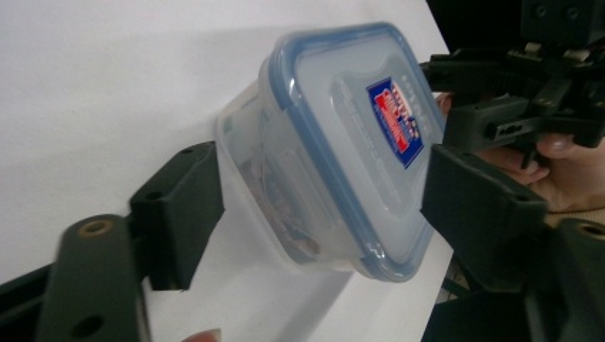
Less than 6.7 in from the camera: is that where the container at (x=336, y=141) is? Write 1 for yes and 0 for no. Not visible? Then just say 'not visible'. 1
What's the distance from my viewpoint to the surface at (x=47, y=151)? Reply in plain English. Approximately 3.4 in.
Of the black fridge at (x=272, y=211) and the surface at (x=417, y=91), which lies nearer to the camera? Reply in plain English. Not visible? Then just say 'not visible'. not visible
